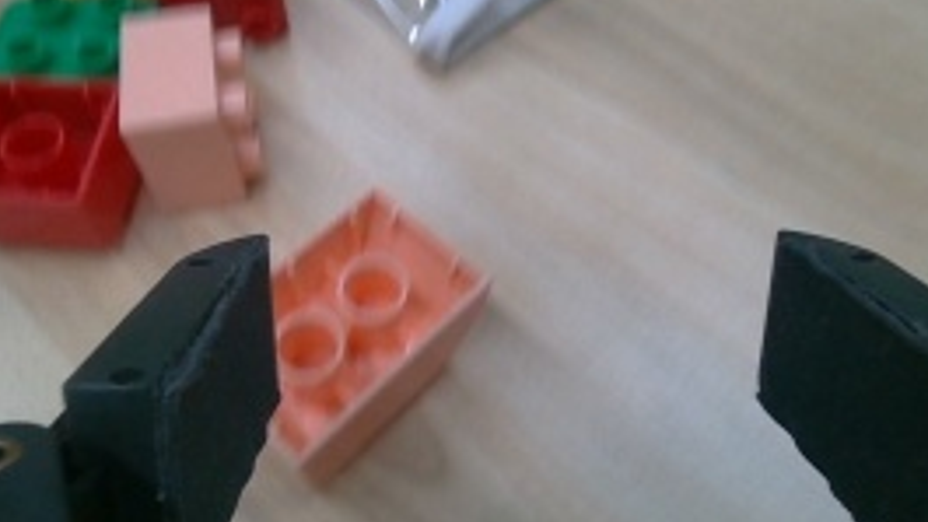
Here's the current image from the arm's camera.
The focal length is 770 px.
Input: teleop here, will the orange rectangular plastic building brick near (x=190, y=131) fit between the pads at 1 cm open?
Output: no
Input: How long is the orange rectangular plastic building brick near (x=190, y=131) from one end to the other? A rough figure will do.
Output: ~4 cm
